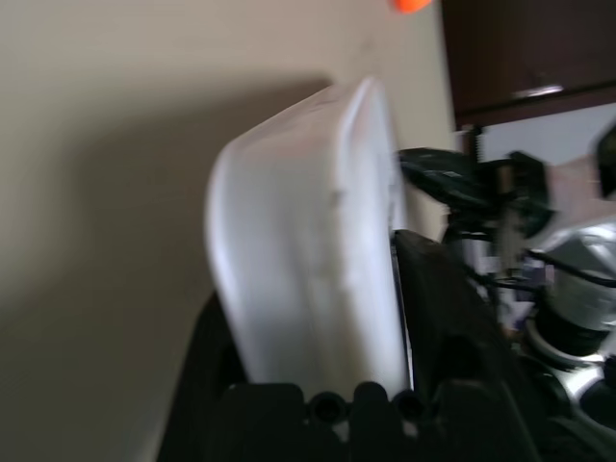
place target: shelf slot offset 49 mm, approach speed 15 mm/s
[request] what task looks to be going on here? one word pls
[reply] Grasping
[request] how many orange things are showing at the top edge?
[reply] Just one
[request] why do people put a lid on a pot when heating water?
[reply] A lid traps heat and steam so the water boils faster.
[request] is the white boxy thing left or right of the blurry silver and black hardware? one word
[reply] Left
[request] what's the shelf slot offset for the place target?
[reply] The shelf slot offset is 49 mm.
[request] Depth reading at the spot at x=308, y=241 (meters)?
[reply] Estimated at 0.074 m.
